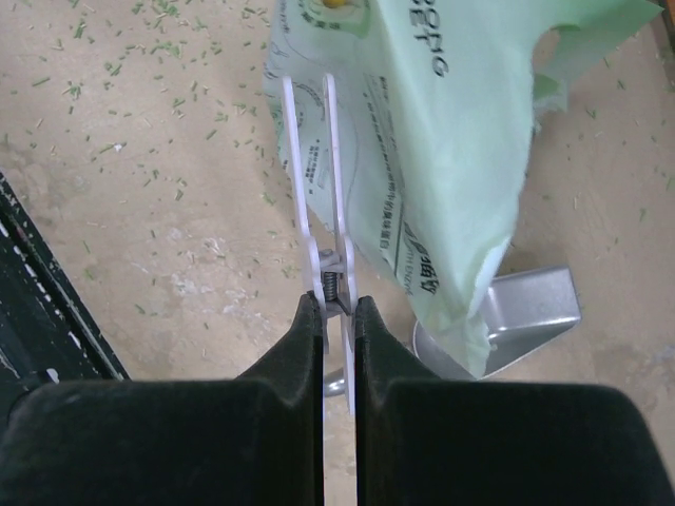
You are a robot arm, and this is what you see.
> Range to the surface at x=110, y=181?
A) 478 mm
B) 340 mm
B
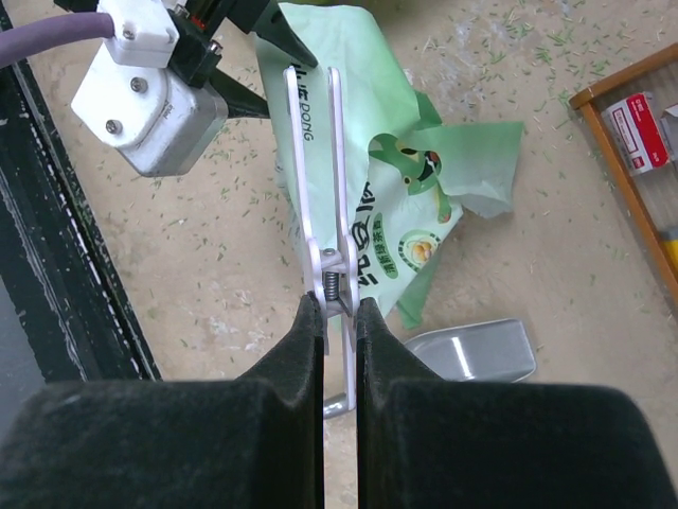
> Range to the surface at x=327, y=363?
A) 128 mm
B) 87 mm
B
